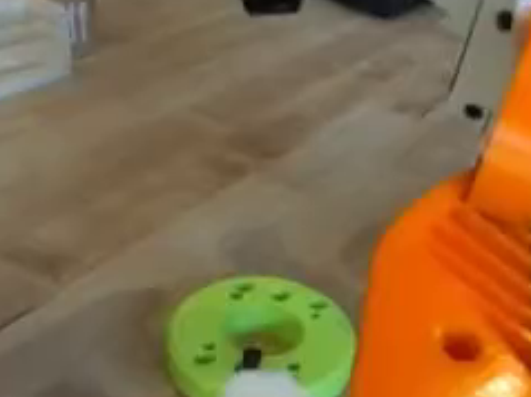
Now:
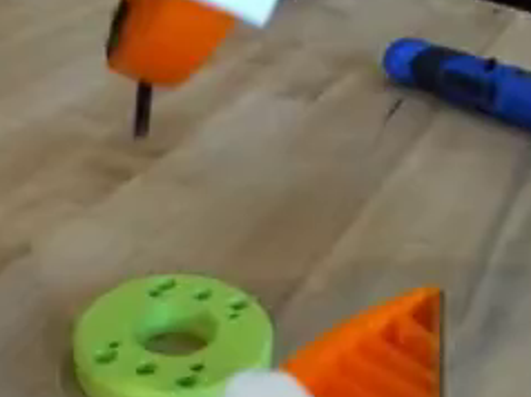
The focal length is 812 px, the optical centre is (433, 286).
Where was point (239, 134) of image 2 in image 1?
[349, 144]
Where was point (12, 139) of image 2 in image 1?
[141, 130]
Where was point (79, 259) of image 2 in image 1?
[192, 247]
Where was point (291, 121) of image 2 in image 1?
[398, 135]
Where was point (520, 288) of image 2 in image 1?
out of view
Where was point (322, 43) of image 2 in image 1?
[434, 63]
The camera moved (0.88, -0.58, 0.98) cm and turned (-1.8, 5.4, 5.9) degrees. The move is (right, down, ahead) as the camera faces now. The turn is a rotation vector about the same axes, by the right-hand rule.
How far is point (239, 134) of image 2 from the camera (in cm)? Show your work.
In image 1: (349, 144)
Lens distortion: small
Without the rotation = (349, 144) rotated by (1.8, -5.4, -5.9) degrees = (254, 129)
Shift in x = 254 − 239 = 15 px
Pixels from centre = 254 − 433 = -179 px
Depth = (focal length × move right − pixels from centre × move ahead) / shift = (812 × 0.88 − (-179) × 0.98) / 15 = (714.56 − (-175.42)) / 15 = 889.98 / 15 = 59.3 cm
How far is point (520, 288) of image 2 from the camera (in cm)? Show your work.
In image 1: out of view, so can't triangulate
Depth ≈ 49.5 cm
